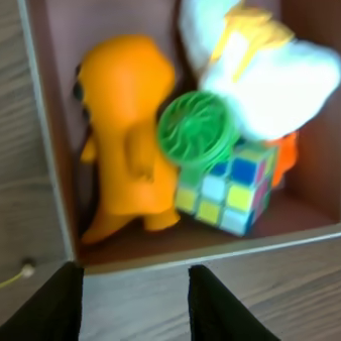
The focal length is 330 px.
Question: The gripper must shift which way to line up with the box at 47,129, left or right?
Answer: Left, as far as I can tell.

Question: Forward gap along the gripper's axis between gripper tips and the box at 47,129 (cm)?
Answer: The box at 47,129: 10.1 cm.

